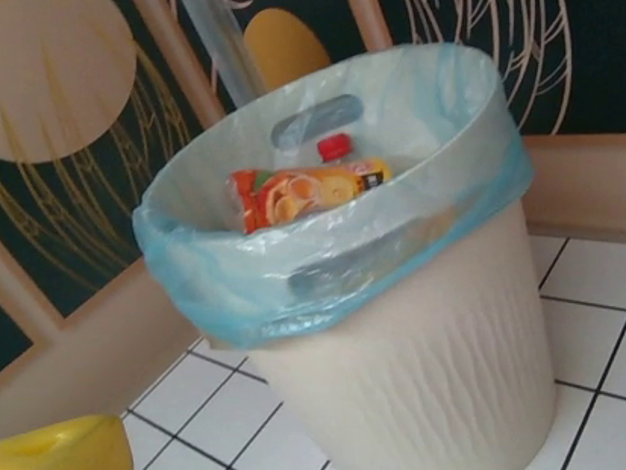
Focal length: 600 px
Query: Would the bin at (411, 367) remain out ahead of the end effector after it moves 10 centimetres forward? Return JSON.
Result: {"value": true}
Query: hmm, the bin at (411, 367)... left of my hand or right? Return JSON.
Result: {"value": "right"}
